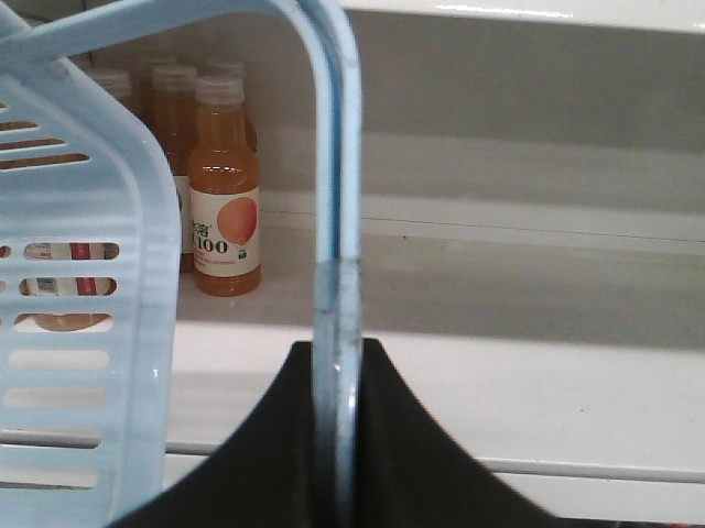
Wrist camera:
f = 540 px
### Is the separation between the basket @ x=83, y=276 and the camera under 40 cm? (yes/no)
yes

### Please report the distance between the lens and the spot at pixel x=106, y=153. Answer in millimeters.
211 mm

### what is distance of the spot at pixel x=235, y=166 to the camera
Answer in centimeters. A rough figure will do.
48 cm

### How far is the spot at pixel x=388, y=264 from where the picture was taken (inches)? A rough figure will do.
23 in

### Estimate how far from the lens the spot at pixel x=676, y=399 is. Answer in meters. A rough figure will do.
0.43 m

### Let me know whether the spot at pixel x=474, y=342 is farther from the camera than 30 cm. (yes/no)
yes

